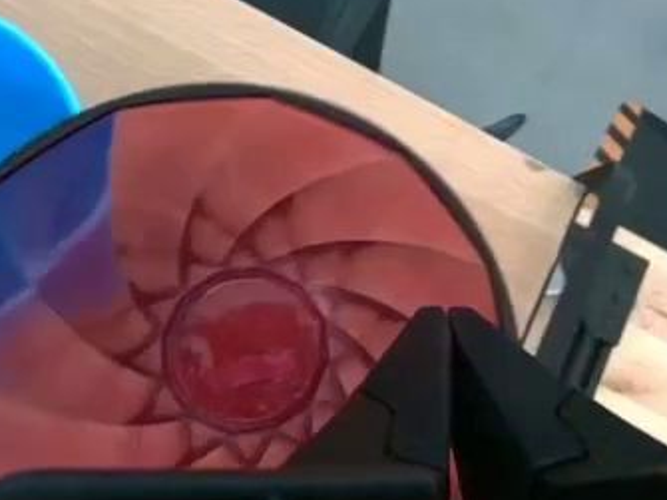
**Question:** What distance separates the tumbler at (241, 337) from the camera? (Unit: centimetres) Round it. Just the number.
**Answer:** 13

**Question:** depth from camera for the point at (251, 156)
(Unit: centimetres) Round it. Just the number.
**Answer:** 13

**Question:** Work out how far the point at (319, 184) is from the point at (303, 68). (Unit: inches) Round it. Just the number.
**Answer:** 6

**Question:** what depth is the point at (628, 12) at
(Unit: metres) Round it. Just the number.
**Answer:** 1.42

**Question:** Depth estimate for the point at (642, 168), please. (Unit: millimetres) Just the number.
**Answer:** 1341

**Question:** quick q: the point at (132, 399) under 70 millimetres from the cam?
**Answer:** No

